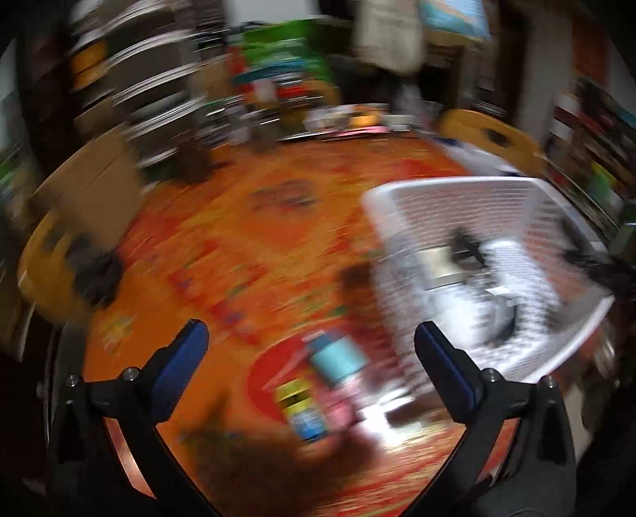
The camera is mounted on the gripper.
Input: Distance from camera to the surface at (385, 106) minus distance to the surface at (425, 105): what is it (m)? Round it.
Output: -0.12m.
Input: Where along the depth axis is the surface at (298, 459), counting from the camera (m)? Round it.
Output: 0.17m.
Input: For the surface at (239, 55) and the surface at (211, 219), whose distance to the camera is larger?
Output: The surface at (239, 55).
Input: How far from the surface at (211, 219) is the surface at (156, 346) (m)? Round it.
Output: 0.24m.
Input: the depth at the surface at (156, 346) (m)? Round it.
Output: 0.25m.
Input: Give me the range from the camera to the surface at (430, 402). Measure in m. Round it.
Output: 0.19m.
